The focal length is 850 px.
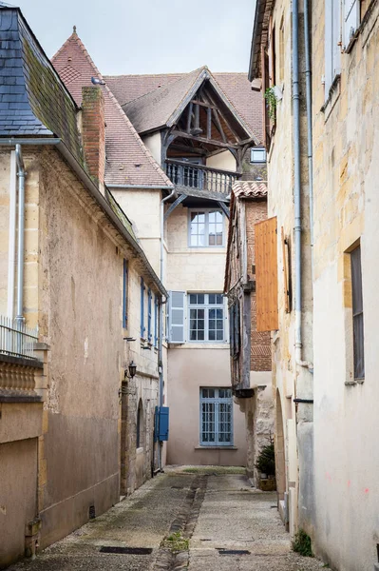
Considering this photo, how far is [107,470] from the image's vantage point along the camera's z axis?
14.2 meters

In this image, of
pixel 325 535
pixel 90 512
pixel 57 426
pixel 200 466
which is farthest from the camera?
pixel 200 466

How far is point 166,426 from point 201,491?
542 cm

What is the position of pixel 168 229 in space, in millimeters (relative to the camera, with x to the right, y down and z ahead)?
(-680, -1809, 27797)

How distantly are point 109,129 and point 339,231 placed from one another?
754 inches

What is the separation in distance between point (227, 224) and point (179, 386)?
549cm

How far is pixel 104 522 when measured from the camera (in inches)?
482

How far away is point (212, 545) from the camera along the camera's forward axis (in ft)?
33.1

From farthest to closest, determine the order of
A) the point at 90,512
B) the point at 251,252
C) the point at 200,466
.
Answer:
the point at 200,466, the point at 251,252, the point at 90,512

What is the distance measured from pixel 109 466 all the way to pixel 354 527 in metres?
8.04

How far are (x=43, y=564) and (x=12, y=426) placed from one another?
4.69 ft

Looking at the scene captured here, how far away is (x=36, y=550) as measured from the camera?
907 centimetres

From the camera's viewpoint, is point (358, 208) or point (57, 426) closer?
point (358, 208)

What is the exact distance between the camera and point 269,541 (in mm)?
10453

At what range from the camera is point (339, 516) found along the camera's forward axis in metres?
7.56

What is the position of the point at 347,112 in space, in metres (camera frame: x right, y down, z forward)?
(1.36, -1.49, 7.38)

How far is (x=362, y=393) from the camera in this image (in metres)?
6.79

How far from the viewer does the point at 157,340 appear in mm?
23938

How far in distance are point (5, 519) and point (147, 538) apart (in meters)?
3.00

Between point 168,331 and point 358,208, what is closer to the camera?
point 358,208

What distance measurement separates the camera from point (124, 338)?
643 inches

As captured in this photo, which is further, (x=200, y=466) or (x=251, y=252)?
(x=200, y=466)

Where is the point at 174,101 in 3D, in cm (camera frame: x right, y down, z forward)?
(-47, -569, 2642)
